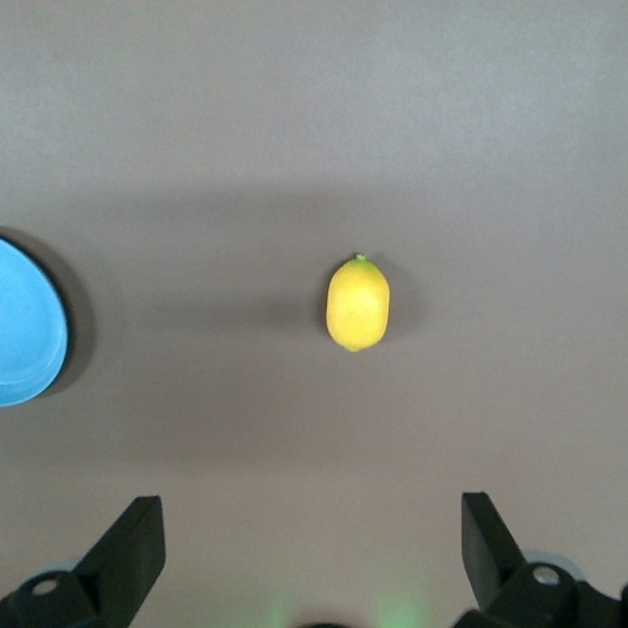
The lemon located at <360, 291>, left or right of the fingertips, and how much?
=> right by 0.026 m
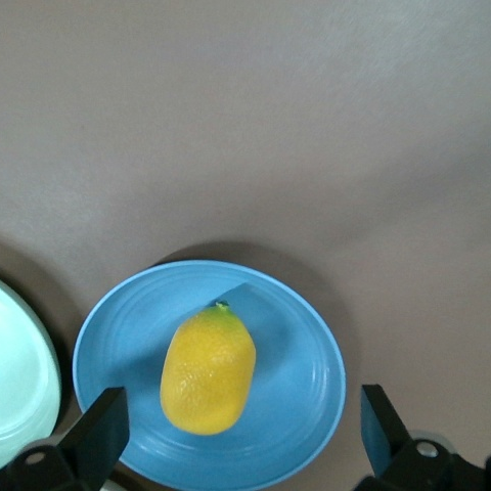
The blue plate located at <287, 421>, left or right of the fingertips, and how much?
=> right by 0.025 m
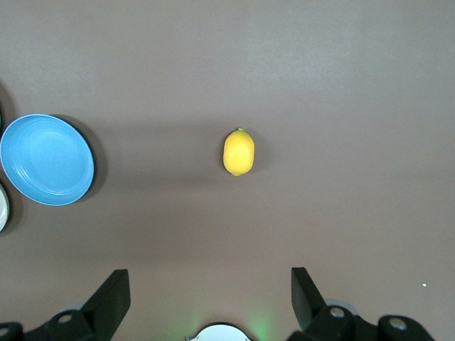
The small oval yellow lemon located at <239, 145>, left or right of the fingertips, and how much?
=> right by 0.033 m
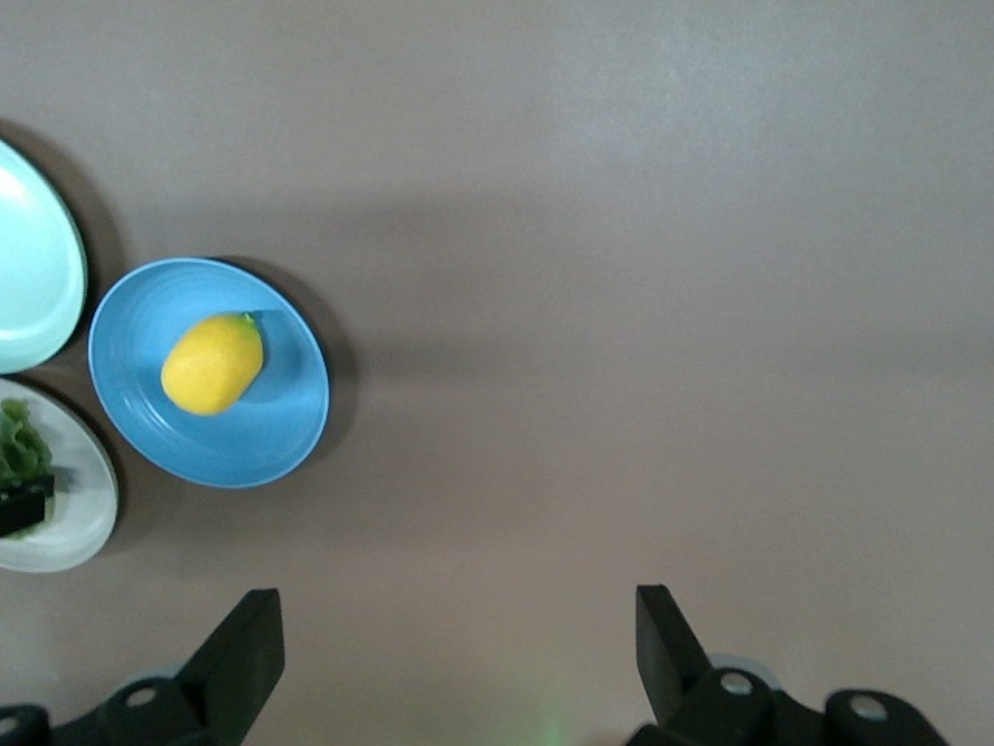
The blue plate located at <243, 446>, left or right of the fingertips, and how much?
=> left by 0.211 m
